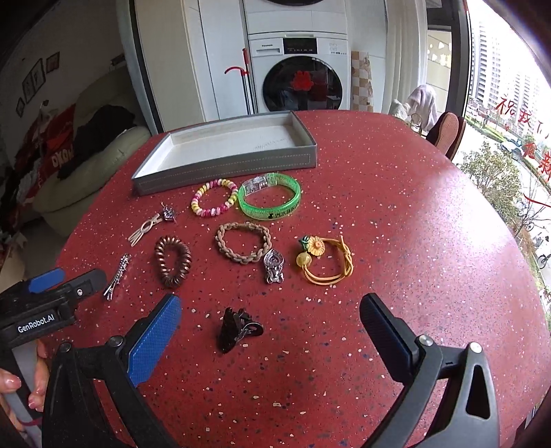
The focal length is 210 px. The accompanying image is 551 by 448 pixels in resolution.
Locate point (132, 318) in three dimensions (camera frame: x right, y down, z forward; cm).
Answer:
(-13.4, 8.2, 16.4)

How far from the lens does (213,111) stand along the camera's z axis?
3.849ft

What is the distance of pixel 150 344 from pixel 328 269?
0.154m

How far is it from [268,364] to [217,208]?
178 millimetres

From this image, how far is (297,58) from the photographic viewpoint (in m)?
0.914

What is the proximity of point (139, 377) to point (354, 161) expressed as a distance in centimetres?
36.1

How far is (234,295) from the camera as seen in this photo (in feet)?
0.580

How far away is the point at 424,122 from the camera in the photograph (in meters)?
0.648

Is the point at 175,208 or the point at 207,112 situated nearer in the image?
the point at 175,208

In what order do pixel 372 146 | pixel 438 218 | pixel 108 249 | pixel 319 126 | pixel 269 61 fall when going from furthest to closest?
pixel 269 61
pixel 319 126
pixel 372 146
pixel 108 249
pixel 438 218

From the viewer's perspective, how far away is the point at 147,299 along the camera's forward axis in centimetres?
17.8

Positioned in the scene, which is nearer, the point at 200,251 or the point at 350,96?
the point at 200,251

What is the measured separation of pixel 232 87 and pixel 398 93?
100.6cm

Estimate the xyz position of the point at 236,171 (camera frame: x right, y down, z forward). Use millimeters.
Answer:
(-47, -91, 294)

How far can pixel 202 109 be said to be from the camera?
0.933m

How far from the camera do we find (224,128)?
1.416 ft

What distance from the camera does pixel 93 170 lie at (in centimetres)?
75.9

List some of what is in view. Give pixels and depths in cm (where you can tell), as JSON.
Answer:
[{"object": "brown coil hair tie", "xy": [172, 261]}, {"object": "washing machine", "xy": [299, 65], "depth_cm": 94.8}, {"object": "red speckled table", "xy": [395, 206], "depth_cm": 23.0}, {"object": "grey jewelry tray", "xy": [227, 163], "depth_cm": 28.2}, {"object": "green bangle", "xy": [270, 202]}, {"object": "yellow cord bracelet", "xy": [327, 260]}]
